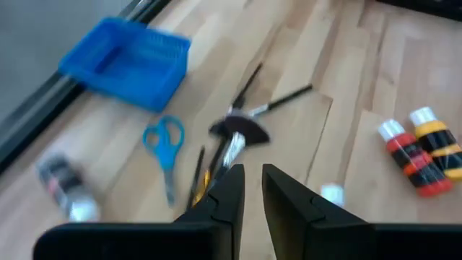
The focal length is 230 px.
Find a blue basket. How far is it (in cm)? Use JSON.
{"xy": [127, 60], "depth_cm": 39.1}
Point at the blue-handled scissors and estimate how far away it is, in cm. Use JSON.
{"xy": [164, 149], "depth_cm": 31.2}
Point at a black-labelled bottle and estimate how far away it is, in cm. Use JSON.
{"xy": [427, 178], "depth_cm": 26.8}
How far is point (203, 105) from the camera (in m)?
0.35
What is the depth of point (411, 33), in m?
0.42
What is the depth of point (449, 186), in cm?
26.1
